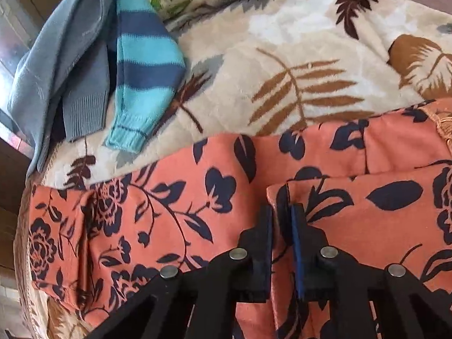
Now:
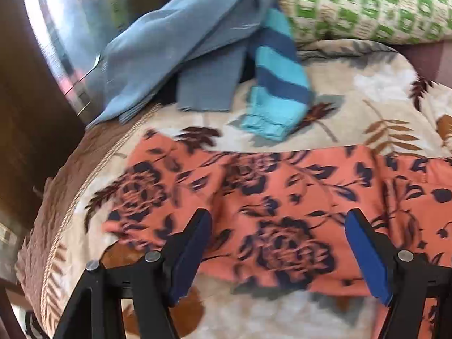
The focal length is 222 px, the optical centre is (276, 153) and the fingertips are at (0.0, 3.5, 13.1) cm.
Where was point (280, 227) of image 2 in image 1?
[130, 280]
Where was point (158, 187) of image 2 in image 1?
[50, 241]
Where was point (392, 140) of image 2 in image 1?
[303, 97]
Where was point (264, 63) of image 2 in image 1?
[123, 56]
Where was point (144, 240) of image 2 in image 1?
[52, 296]
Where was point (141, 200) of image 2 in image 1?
[41, 258]
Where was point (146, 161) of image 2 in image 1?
[39, 217]
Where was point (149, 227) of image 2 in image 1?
[49, 284]
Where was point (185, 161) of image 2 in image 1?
[62, 208]
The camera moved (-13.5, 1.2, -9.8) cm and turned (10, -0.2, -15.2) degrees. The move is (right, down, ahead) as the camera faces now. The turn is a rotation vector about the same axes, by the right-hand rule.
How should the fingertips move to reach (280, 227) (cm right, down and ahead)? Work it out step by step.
Same point in image 1: (130, 280)
Lens distortion: too large to triangulate
Depth by eye ~ 20.0 cm
Right of the camera ~ 0.4 cm
Down from the camera ~ 6.9 cm
From the fingertips = (right, down, depth) - fingertips = (0.4, 6.9, 20.0) - (0.0, 3.5, 13.1) = (0.4, 3.4, 6.9) cm
Between the fingers? no
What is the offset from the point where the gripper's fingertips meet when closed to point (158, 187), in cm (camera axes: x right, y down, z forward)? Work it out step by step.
Same point in image 1: (50, 241)
Lens distortion: too large to triangulate
Depth by eye ~ 21.1 cm
Right of the camera ~ -12.6 cm
Down from the camera ~ 3.6 cm
From the fingertips = (right, down, depth) - fingertips = (-12.6, 3.6, 21.1) - (0.0, 3.5, 13.1) = (-12.6, 0.1, 8.0) cm
Between the fingers? no
